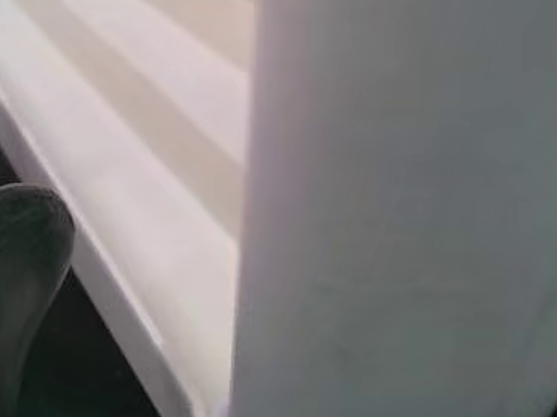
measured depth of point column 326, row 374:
2.4 inches
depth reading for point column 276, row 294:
2.3 inches
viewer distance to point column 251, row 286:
2.3 inches
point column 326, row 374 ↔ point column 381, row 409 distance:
0.2 inches
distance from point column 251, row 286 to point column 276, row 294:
0.1 inches
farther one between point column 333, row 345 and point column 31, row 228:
Point column 31, row 228
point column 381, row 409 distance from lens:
2.5 inches
